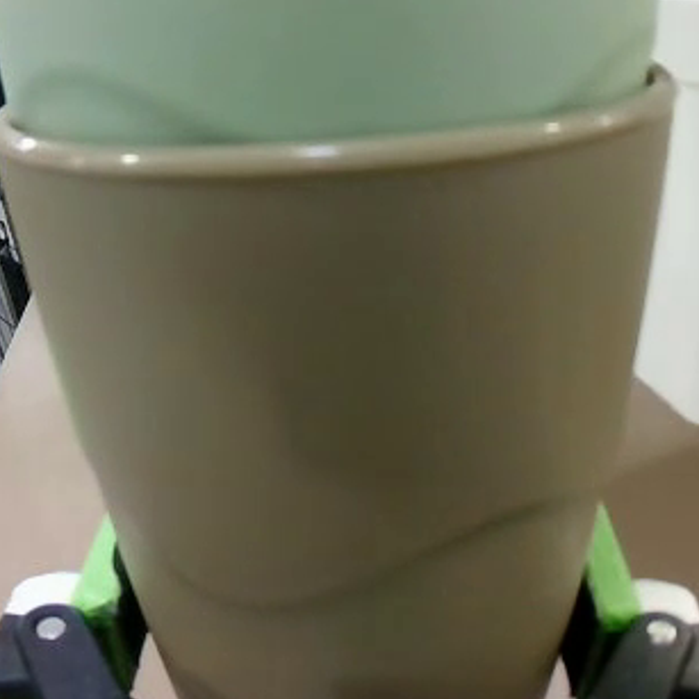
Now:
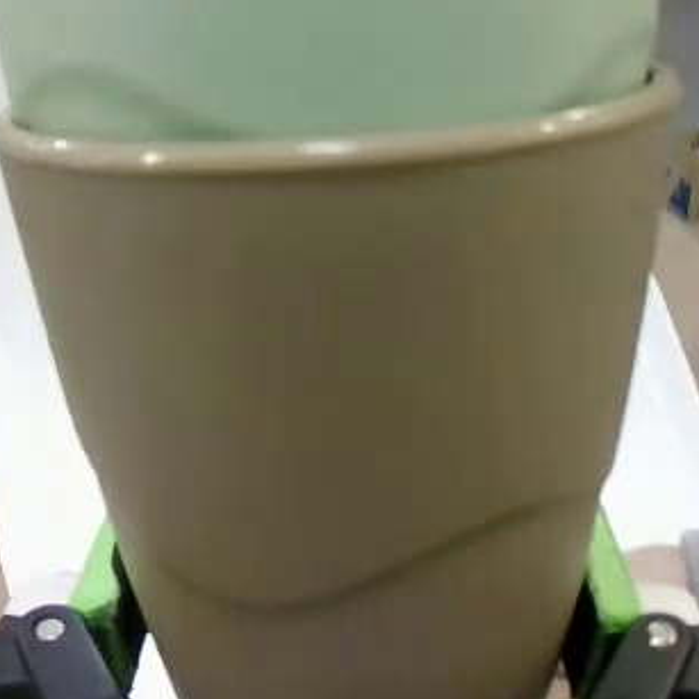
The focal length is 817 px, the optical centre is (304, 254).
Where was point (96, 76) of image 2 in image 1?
on the gripper
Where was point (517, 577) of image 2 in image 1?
on the gripper
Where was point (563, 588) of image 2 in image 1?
on the gripper
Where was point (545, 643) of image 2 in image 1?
on the gripper
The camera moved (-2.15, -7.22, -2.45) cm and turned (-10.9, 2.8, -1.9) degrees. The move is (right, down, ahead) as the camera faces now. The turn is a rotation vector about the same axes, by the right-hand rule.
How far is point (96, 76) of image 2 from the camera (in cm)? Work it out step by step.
Match in image 1: it moves with the camera, so can't triangulate
Depth ≈ 6.5 cm
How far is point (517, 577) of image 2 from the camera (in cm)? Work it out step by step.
Match in image 1: it moves with the camera, so can't triangulate
Depth ≈ 8.5 cm
